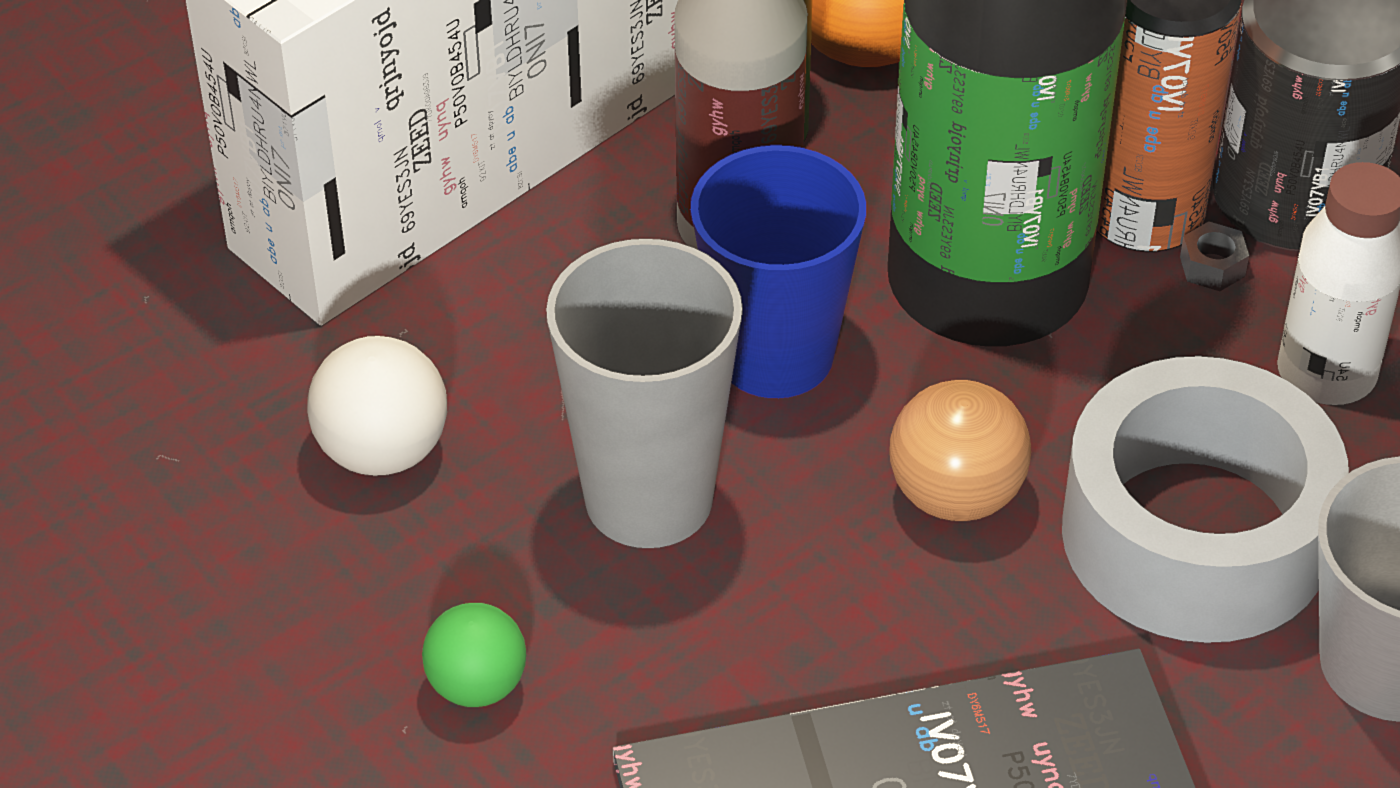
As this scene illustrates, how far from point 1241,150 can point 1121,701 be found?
276 millimetres

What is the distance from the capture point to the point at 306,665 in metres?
1.200

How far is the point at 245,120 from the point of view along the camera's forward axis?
1.262 metres

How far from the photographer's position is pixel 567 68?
134.2 centimetres

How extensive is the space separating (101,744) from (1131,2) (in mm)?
507

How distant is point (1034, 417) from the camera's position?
50.54 inches

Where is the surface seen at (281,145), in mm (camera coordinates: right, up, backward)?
(-170, 101, -1248)

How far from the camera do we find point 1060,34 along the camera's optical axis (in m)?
1.180

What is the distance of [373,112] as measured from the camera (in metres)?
1.262

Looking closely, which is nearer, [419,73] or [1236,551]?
[1236,551]

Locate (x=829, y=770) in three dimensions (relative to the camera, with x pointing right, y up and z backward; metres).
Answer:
(0.049, -0.141, -1.154)

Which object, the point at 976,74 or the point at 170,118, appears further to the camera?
the point at 170,118

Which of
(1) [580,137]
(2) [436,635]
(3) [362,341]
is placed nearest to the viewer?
(2) [436,635]

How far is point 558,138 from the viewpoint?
4.484 feet

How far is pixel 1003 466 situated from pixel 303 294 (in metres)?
0.315

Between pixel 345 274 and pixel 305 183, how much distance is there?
0.214 feet

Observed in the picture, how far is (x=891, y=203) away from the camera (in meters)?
1.309
